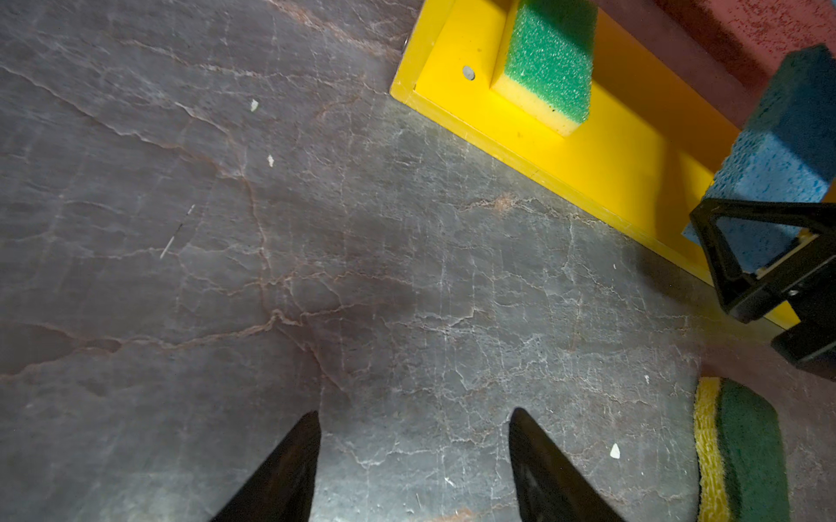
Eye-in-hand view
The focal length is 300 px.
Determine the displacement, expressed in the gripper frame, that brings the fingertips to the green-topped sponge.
The move is 0.094 metres to the right, 0.111 metres up and 0.172 metres forward.
